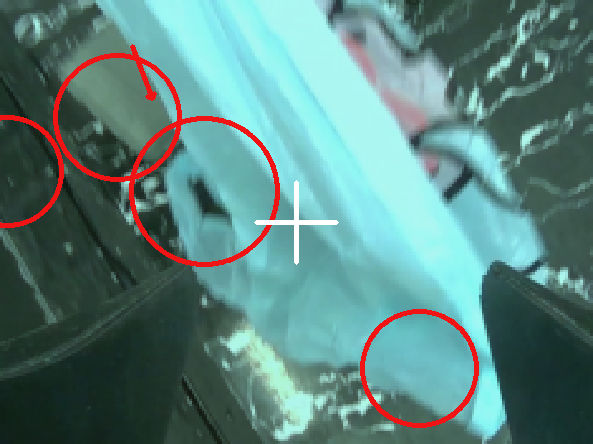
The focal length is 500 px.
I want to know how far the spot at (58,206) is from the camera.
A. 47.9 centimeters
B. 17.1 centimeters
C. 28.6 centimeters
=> A.
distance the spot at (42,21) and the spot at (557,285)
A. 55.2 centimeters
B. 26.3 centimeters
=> A.
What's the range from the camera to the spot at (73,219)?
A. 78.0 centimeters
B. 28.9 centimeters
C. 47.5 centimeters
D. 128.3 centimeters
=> C.
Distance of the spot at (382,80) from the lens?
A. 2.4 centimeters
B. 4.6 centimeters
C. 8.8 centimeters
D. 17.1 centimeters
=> D.
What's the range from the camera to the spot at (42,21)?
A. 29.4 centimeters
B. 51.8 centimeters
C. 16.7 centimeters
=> B.
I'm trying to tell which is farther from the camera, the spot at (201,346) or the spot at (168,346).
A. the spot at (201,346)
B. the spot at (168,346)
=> A.
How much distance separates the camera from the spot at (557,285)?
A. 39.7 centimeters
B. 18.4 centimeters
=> A.
